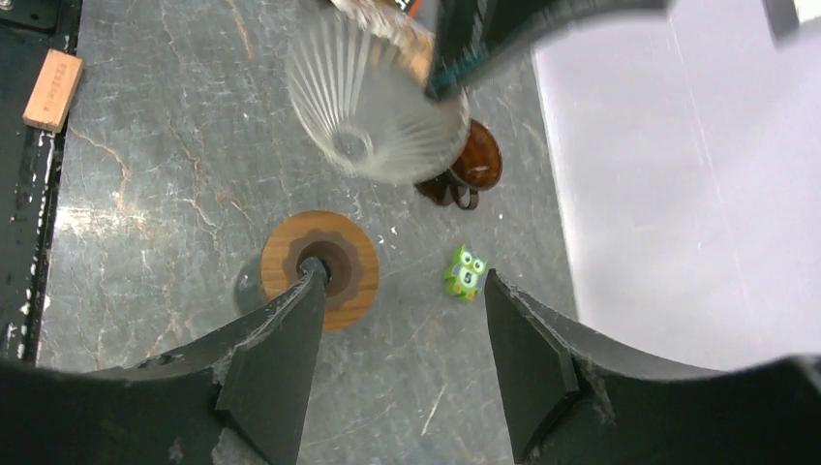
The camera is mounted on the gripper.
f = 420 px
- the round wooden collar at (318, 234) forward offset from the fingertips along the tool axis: 13.5 centimetres.
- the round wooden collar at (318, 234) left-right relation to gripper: Left.
